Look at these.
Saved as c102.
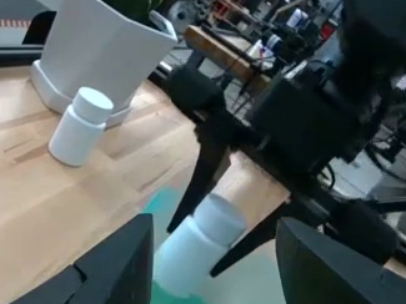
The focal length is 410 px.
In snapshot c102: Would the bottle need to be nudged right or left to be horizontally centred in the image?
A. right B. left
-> A
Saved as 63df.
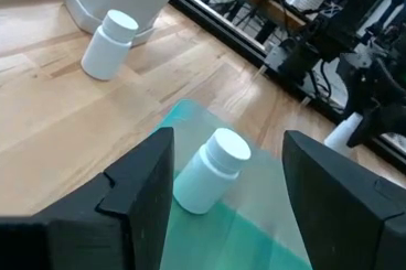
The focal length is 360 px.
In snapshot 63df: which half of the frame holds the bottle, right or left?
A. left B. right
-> A
